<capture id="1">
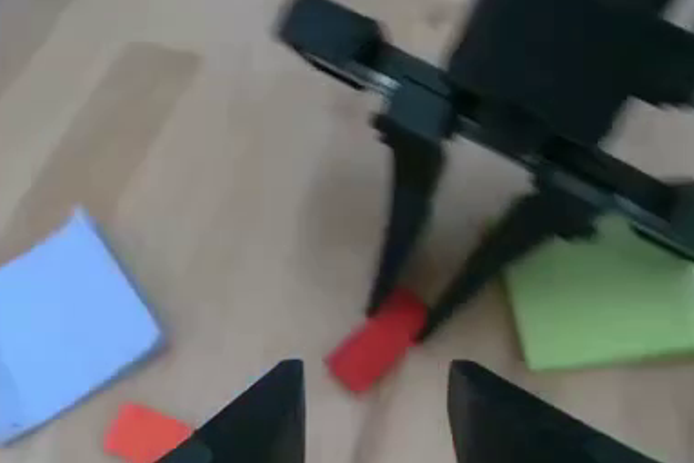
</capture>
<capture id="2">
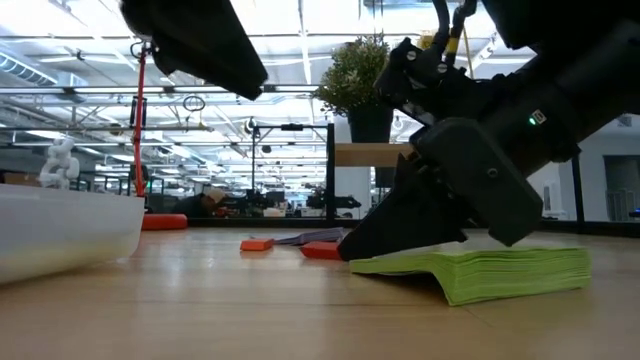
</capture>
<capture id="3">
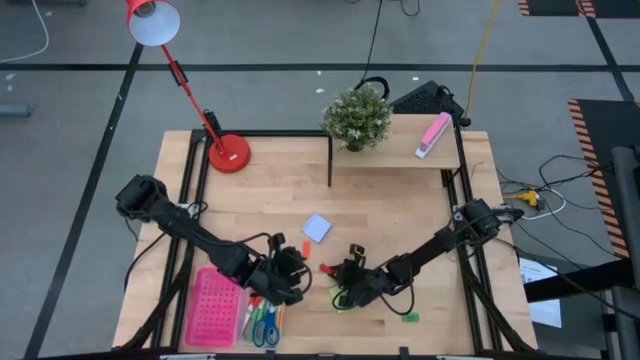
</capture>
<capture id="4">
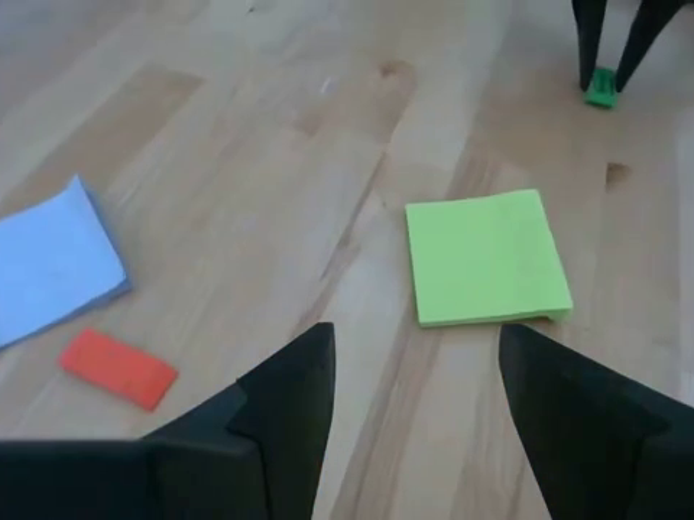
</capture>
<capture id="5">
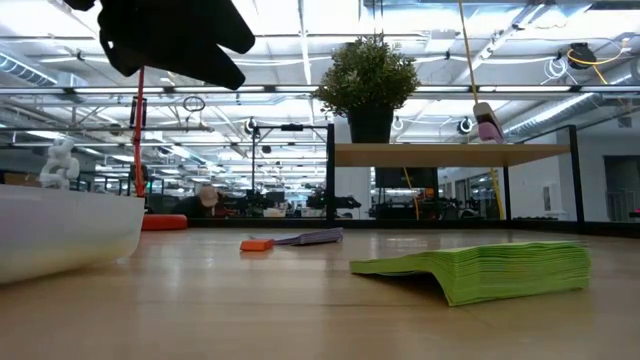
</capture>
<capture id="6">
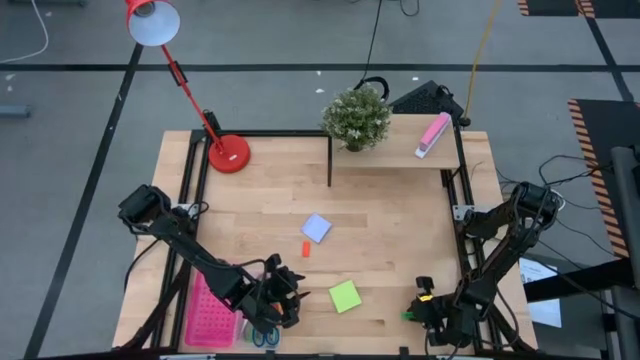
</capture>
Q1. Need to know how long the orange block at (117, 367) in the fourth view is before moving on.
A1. 5.1 cm

